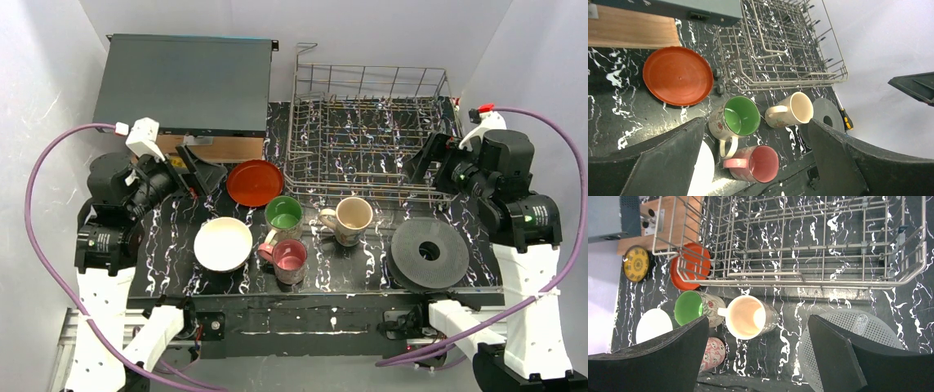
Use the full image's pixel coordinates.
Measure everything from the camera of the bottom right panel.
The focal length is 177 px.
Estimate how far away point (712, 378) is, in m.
0.541
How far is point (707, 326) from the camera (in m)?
0.146
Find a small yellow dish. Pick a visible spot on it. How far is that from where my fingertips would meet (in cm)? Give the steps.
Where the fingertips would meet: pixel (759, 318), depth ≈ 14.9 cm
Small yellow dish: pixel (636, 264), depth ≈ 72.0 cm
Ahead = object depth - fingertip depth = 72.0 - 14.9 = 57.1 cm
Right of the fingertips ≈ -51.1 cm
Down from the fingertips ≈ -15.0 cm
Total distance = sqrt(ahead^2 + right^2 + down^2) = sqrt(57.1^2 + (-51.1)^2 + (-15.0)^2) = 78.1 cm
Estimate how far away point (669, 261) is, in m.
0.668
